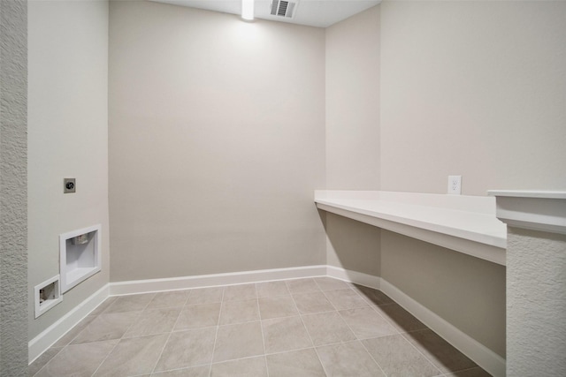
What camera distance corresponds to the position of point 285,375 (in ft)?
3.43

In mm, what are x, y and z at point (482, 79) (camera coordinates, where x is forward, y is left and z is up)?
(1126, -1069, 583)

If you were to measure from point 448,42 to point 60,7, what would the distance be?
244cm

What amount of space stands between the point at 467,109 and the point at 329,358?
1596 millimetres

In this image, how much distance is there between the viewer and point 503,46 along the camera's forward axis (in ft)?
3.39

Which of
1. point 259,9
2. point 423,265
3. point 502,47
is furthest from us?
point 259,9

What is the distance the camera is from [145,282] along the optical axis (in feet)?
6.07

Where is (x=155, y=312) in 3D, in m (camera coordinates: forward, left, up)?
(1.56, 0.95, -0.93)

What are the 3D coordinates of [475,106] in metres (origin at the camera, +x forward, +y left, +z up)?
(1.16, -1.07, 0.46)

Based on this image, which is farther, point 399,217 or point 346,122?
point 346,122

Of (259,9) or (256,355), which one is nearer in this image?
(256,355)

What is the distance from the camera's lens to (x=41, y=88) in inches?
47.0

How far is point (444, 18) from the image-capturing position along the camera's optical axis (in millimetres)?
1329

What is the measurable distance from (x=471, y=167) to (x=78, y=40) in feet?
8.77

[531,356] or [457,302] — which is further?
[457,302]

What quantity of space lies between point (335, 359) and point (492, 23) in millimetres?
1943

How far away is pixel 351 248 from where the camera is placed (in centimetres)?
206

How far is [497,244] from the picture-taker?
70cm

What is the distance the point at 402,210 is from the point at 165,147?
196 centimetres

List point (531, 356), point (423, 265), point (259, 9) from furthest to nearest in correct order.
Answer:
point (259, 9) > point (423, 265) > point (531, 356)

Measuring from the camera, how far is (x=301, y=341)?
1.27 metres

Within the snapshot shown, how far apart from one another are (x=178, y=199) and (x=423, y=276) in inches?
80.7

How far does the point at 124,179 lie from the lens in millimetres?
1822
